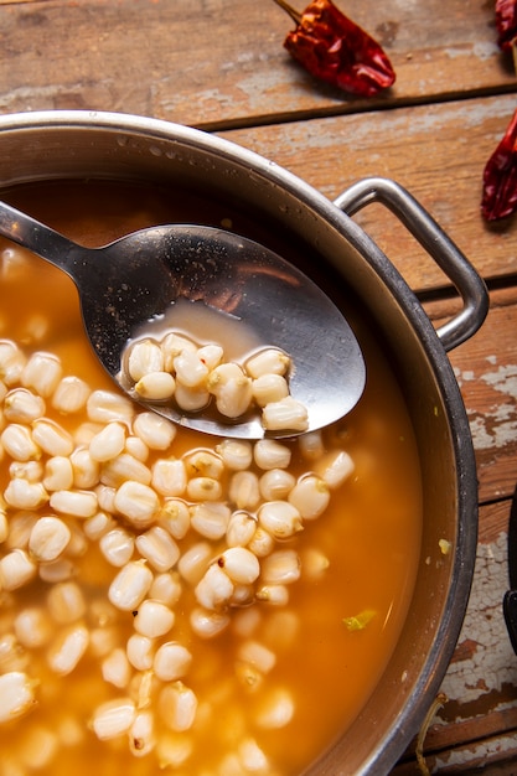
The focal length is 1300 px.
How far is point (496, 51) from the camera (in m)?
0.577
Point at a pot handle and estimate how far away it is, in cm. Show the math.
Position in the image: (434, 249)
Endpoints: (368, 177), (482, 321)
Size in the image = sqrt((482 - 368)^2 + (321 - 177)^2) = 184 px
Actual size: about 6.9 cm
Distance from the camera = focal length * actual size / size in the image = 1300 * 6.9 / 184 = 48.8 cm
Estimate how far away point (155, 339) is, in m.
0.517
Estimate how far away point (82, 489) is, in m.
0.505
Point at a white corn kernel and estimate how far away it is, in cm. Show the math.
Position in the image: (130, 585)
Endpoints: (117, 608), (144, 563)
Size in the image = sqrt((144 - 117)^2 + (608 - 563)^2) = 52 px
Actual size: about 2.0 cm
Distance from the camera = focal length * actual size / size in the image = 1300 * 2.0 / 52 = 50.0 cm
